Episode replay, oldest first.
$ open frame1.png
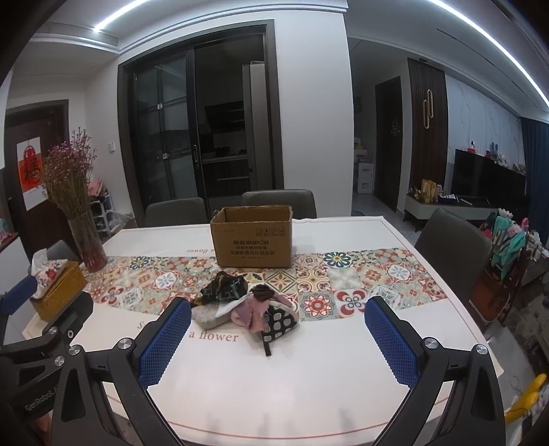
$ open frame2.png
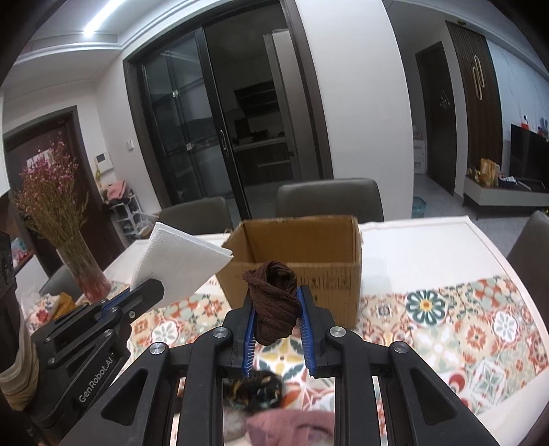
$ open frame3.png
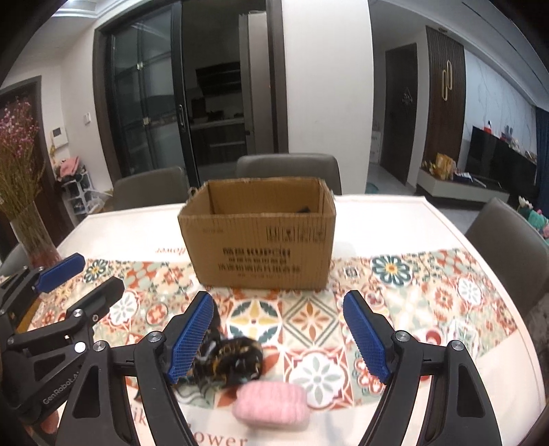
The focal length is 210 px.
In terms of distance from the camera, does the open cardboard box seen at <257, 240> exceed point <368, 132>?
no
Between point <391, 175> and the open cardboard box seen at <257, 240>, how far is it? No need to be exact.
129 in
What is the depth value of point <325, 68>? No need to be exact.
39 in
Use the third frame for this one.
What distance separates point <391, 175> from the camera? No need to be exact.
112 in
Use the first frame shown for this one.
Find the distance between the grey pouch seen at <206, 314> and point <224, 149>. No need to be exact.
150 in
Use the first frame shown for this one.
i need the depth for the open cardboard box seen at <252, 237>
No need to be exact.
23 in
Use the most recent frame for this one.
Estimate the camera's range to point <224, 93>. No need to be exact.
112 in
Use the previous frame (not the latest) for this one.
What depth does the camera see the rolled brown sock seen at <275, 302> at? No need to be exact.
4 in
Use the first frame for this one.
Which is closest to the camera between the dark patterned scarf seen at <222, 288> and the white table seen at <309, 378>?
the white table
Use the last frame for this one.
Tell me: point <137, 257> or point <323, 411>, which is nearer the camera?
point <323, 411>
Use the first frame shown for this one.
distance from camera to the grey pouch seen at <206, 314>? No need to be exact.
17 in
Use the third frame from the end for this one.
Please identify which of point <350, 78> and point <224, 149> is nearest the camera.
point <350, 78>
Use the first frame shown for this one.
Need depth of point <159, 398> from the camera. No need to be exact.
10 in
